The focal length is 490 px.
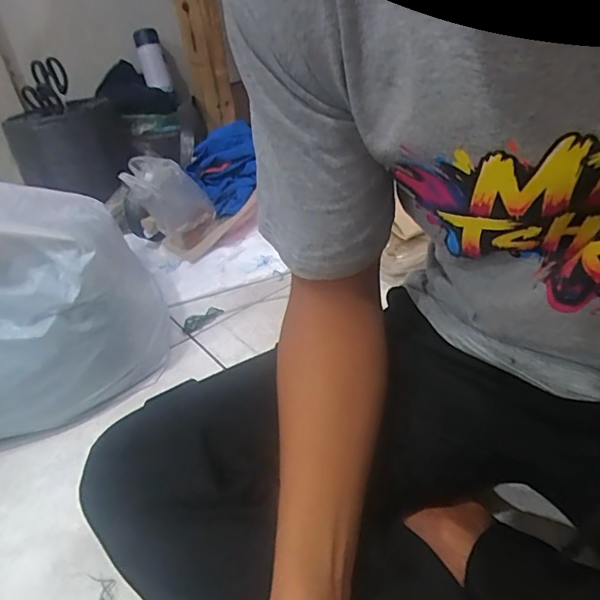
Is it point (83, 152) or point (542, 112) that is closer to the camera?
point (542, 112)

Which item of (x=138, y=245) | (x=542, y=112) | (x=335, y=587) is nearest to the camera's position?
(x=542, y=112)

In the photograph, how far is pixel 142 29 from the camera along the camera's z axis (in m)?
1.201

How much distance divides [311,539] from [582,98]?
274 millimetres

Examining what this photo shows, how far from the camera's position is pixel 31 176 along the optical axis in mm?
987

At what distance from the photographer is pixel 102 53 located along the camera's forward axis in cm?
111.5

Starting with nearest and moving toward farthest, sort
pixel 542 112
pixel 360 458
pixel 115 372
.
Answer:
pixel 542 112, pixel 360 458, pixel 115 372

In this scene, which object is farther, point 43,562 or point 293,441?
point 43,562

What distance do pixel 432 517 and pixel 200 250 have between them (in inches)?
26.78

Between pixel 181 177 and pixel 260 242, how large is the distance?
0.197m

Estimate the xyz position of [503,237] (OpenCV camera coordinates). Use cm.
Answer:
(12.0, -3.7, 28.7)

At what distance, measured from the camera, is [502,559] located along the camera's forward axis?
379mm

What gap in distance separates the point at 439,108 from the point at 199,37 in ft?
3.309

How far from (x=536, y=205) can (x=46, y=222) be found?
58.6 cm

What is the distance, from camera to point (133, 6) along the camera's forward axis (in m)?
1.176

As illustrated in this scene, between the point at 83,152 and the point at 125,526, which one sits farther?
the point at 83,152

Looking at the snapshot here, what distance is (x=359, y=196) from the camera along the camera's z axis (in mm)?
326

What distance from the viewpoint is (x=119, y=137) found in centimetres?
112.7

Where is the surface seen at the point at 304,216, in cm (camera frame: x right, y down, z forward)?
(0.4, -5.9, 34.4)

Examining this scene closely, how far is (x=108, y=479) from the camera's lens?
379 millimetres

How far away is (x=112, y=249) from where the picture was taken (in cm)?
64.5

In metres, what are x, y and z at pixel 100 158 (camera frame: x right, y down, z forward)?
(-0.437, -0.311, 1.066)

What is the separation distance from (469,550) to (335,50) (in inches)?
15.14
